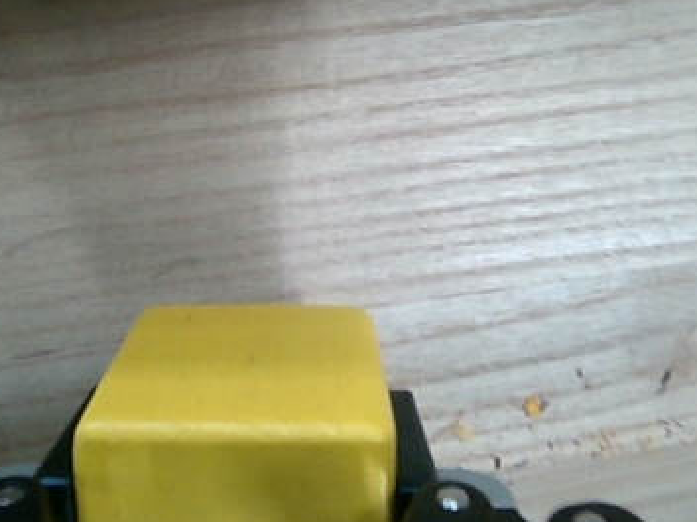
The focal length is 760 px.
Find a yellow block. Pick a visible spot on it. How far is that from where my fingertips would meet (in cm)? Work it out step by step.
Where the fingertips would meet: pixel (255, 432), depth ≈ 16.4 cm
Yellow block: pixel (233, 442), depth ≈ 11.6 cm
Forward = object depth - fingertip depth = 11.6 - 16.4 = -4.8 cm
Right of the fingertips ≈ 0.0 cm
Down from the fingertips ≈ -1.6 cm
Total distance = √(forward² + right² + down²) = √((-4.8)² + 0.0² + (-1.6)²) = 5.1 cm
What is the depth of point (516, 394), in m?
0.221
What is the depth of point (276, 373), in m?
0.134
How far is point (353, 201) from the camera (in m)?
0.214
